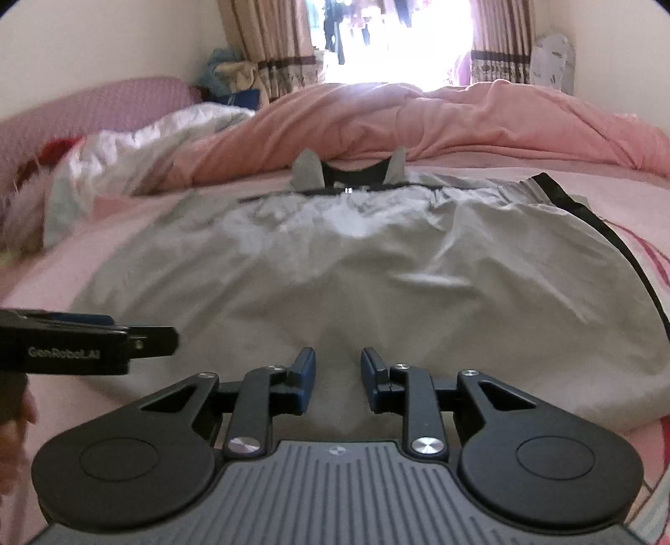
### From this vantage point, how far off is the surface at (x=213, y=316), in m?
0.221

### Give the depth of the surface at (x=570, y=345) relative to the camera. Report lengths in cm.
15.2

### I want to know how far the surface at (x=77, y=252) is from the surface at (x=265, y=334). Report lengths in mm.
479

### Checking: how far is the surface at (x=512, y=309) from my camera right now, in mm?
180

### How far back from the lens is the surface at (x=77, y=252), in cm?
41.8

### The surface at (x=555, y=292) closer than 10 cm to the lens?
No

